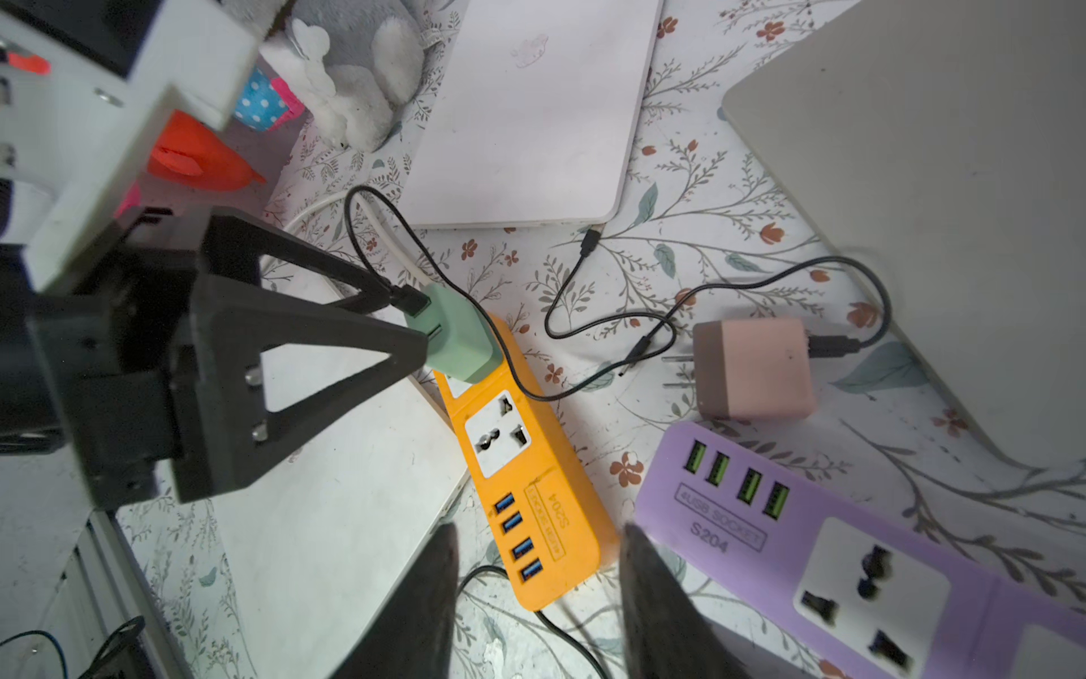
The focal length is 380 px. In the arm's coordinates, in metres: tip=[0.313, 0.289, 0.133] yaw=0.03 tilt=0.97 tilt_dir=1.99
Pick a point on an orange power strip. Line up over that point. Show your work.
Orange power strip: pixel (547, 489)
Where the gripper would land: (654, 530)
Error right in the picture ≈ -0.043 m
Error up in the picture ≈ 0.017 m
Picture right, in the arm's axes = (cos(yaw), sin(yaw)) = (cos(0.03), sin(0.03)) = (1.000, 0.030)
Picture up, in the arm's axes = (-sin(yaw), cos(yaw)) = (-0.030, 1.000)
Move = error right × picture right + error up × picture up = -0.043 × (1.000, 0.030) + 0.017 × (-0.030, 1.000) = (-0.044, 0.016) m
Target = tip + move = (0.313, 0.289) + (-0.044, 0.016) = (0.269, 0.305) m
Distance to move = √((-0.044)² + 0.016²) = 0.047 m
Lined up before the move (within 0.02 m)? 0.047 ≥ 0.02, so no
